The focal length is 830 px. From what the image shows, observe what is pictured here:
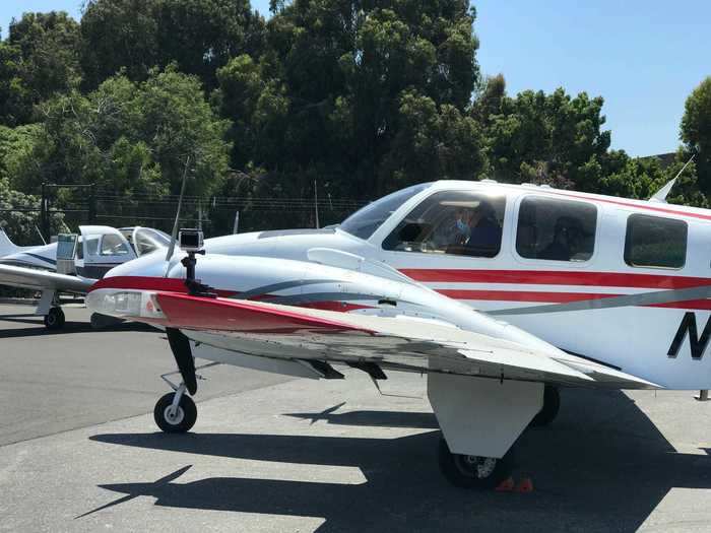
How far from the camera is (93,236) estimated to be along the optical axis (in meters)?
18.5

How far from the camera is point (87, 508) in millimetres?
5848

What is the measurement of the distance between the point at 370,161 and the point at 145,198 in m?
11.6

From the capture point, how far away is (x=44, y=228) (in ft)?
86.9

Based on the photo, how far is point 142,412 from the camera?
9273 mm

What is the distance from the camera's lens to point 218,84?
1956 inches

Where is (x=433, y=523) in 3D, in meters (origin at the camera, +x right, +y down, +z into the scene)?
(0.54, 1.79, 5.77)

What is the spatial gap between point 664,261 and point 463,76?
33.5 metres

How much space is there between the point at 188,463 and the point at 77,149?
2779cm

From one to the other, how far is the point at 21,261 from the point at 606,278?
15.9 meters

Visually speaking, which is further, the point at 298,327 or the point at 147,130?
the point at 147,130

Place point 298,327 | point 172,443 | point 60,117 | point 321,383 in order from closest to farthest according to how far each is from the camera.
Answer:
point 298,327 → point 172,443 → point 321,383 → point 60,117

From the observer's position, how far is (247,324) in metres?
5.36

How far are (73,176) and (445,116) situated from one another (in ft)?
51.5

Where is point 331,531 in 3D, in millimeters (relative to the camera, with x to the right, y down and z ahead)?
(-160, 1773, 5543)

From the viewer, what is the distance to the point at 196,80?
42.5 m

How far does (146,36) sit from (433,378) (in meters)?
47.2

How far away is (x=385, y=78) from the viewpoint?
124 ft

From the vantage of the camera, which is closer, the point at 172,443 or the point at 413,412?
the point at 172,443

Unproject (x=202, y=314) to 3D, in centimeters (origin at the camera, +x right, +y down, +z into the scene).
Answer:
(-98, 31, 531)

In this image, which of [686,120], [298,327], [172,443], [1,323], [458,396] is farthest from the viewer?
[686,120]

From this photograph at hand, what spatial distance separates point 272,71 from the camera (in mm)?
42562
